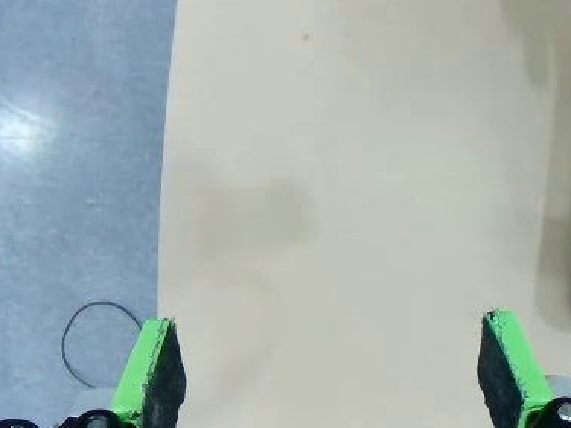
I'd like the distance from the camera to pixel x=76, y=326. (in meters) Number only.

1.294

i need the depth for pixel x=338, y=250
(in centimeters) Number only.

33.9

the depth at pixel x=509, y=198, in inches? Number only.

13.2

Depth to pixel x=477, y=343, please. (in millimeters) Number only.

351

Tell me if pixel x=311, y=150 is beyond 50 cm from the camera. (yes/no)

No

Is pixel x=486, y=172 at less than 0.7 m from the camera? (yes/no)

Yes

